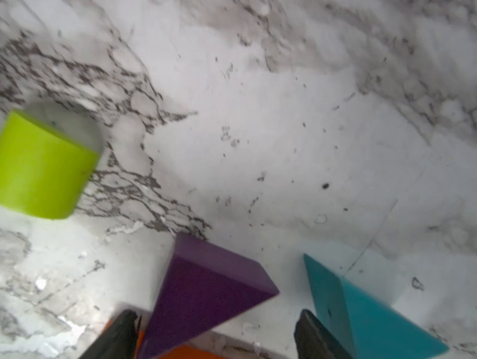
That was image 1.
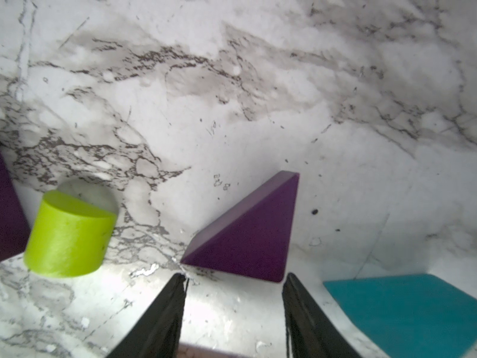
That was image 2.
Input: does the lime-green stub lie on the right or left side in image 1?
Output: left
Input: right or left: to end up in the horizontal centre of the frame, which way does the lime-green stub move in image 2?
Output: right
